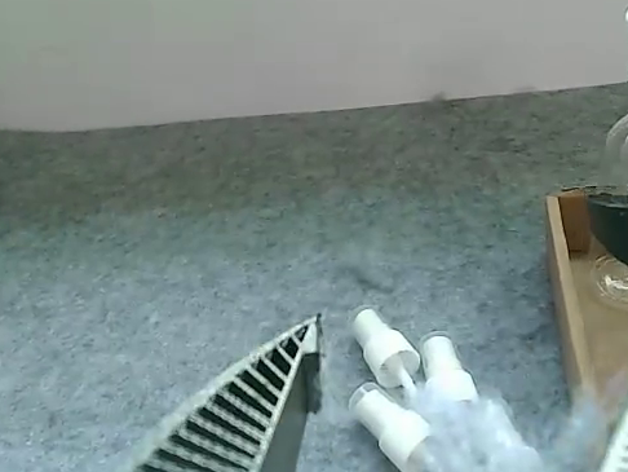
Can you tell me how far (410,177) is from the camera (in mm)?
385

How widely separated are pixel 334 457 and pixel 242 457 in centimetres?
17.5

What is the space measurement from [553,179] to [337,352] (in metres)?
0.175

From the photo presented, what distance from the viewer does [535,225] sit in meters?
0.330

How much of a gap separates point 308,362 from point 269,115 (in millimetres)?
384

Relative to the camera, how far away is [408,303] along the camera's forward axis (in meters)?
0.308

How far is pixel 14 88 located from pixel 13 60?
28 millimetres

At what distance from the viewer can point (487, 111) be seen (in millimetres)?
421

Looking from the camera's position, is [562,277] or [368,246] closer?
[562,277]

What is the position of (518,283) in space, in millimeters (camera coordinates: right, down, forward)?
(107, 25, 302)

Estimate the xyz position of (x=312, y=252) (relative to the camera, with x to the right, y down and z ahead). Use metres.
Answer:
(-0.001, 0.010, 0.353)

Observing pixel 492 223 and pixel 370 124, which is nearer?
pixel 492 223

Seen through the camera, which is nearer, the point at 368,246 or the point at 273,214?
the point at 368,246

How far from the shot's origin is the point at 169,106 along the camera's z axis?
494 mm

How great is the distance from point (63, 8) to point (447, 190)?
1.047 ft

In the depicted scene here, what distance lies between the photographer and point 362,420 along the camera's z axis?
25.7cm

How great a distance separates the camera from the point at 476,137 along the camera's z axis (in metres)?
0.402

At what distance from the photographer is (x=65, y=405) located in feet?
1.013

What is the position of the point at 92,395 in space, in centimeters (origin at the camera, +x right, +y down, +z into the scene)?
(-11.6, 8.3, 31.0)

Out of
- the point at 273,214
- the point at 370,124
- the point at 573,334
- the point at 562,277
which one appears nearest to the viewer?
the point at 573,334

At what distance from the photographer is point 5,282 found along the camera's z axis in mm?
394

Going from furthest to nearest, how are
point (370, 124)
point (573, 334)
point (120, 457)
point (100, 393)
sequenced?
point (370, 124) → point (100, 393) → point (120, 457) → point (573, 334)

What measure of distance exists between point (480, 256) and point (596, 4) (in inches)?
7.74
